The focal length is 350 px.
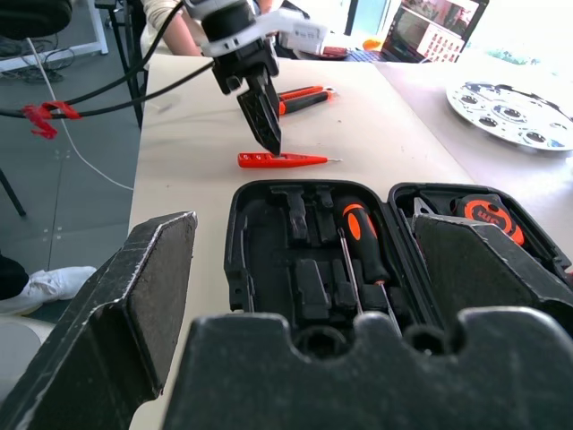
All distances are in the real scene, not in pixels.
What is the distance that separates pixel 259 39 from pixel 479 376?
0.330m

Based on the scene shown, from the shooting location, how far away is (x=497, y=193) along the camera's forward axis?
0.357 meters

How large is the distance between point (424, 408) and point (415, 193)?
333mm

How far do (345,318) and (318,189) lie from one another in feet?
0.418

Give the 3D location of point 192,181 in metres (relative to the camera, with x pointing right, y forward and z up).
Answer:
(-0.090, 0.359, 0.032)

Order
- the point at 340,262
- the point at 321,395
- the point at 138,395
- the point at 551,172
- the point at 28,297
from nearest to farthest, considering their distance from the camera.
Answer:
the point at 321,395, the point at 138,395, the point at 340,262, the point at 551,172, the point at 28,297

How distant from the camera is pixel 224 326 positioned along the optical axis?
2.05 inches

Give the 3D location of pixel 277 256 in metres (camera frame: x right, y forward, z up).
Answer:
(-0.004, 0.292, -0.035)

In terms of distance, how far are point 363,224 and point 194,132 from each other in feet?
0.771

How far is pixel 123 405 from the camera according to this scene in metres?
0.061

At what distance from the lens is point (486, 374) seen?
0.044 meters

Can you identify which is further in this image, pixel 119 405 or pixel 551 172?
pixel 551 172

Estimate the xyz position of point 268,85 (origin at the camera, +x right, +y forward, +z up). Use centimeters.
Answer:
(-1.3, 35.1, 12.6)

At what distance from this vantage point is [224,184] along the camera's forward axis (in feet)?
1.177

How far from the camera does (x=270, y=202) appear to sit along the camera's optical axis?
32.8 cm

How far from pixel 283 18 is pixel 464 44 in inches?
25.69

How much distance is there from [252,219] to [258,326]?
26.3 cm

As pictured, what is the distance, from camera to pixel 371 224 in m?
0.308

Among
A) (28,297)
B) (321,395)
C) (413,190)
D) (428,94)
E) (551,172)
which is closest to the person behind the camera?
(321,395)

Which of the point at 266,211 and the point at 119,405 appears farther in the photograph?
the point at 266,211

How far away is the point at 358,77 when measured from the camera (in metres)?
0.583

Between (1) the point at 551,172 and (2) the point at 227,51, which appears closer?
(2) the point at 227,51

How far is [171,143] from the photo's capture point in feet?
1.321
